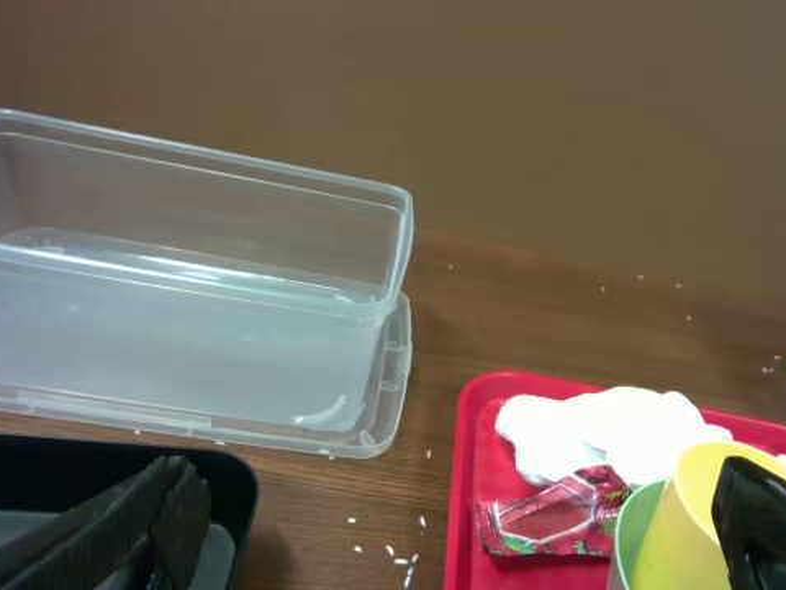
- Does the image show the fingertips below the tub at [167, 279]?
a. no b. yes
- b
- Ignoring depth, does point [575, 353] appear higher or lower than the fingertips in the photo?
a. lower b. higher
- b
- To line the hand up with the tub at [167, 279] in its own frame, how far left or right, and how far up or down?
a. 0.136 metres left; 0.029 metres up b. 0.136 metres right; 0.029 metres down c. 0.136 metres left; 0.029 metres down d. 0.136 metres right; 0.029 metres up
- c
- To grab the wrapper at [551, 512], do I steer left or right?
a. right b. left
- a
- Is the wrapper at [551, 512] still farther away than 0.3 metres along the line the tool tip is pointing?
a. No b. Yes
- a
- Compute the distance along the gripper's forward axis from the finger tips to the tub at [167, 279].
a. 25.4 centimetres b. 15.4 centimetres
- b
